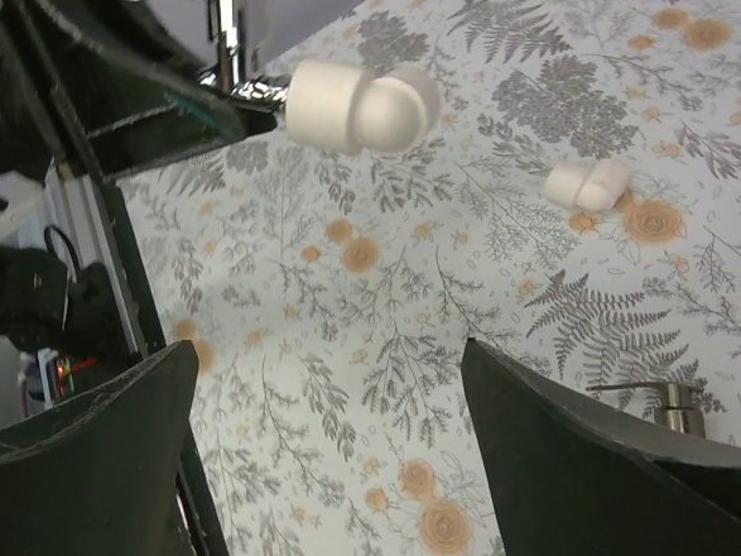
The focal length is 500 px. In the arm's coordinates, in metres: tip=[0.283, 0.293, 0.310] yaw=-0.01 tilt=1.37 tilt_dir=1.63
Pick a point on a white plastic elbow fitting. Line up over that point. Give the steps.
White plastic elbow fitting: pixel (343, 110)
Where the gripper would land: (434, 473)
Offset right in the picture ≈ 0.006 m (as if seen from straight overhead; perspective puts the point's pixel left of the landing spot)
Offset up in the picture ≈ 0.106 m
Picture right, in the arm's axes = (cos(yaw), sin(yaw)) = (cos(-0.01), sin(-0.01)) = (1.000, -0.010)
Picture up, in the arm's axes = (-sin(yaw), cos(yaw)) = (0.010, 1.000)
Move = offset right * picture right + offset up * picture up = 0.006 * (1.000, -0.010) + 0.106 * (0.010, 1.000) = (0.007, 0.106) m
Goal = tip + move = (0.283, 0.293) + (0.007, 0.106) = (0.290, 0.399) m
Distance to move = sqrt(0.007^2 + 0.106^2) = 0.106 m
Lined up before the move (within 0.02 m)? 0.106 >= 0.02, so no
